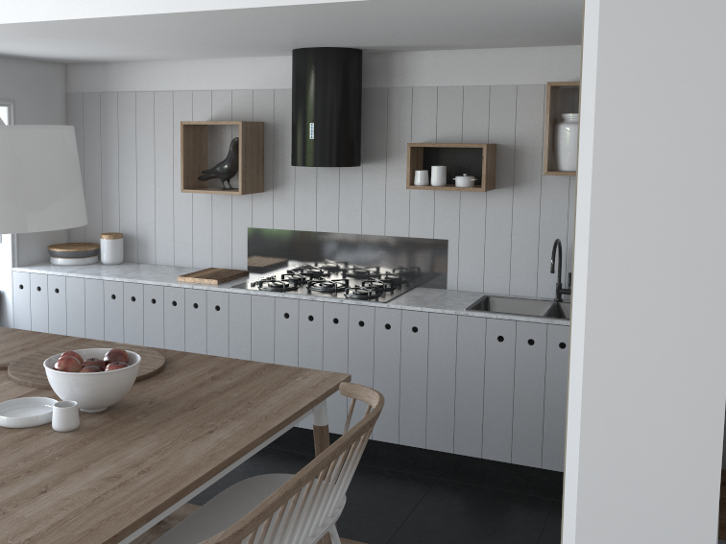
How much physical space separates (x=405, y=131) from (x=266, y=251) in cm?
121

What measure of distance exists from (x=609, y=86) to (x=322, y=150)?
375 centimetres

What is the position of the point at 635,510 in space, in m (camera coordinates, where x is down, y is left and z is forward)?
(0.32, -0.37, 1.19)

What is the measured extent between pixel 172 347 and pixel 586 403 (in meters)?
4.26

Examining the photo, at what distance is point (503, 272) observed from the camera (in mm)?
4955

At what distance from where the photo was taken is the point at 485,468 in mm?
4570

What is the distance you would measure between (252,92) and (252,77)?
0.32 ft

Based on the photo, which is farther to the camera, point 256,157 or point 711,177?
point 256,157

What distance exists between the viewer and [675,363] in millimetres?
1146

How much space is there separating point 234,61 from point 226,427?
10.9 feet

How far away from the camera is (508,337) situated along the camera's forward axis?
441 centimetres

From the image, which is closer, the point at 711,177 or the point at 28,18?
the point at 711,177

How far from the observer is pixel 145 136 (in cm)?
571

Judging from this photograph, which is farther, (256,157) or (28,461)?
(256,157)

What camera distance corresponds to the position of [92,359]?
2.79m

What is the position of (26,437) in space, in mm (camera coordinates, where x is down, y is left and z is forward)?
(501, 1011, 2521)

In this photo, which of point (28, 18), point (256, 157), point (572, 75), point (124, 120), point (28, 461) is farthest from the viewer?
point (124, 120)

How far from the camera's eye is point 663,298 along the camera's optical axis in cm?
114

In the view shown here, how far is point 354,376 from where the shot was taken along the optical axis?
4762 millimetres

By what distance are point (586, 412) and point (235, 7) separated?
2.51 m

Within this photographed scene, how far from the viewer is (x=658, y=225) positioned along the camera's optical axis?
113 cm

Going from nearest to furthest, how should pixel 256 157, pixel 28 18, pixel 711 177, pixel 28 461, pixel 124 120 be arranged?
pixel 711 177 < pixel 28 461 < pixel 28 18 < pixel 256 157 < pixel 124 120

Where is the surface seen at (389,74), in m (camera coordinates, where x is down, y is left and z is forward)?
(-1.18, -0.15, 5.03)
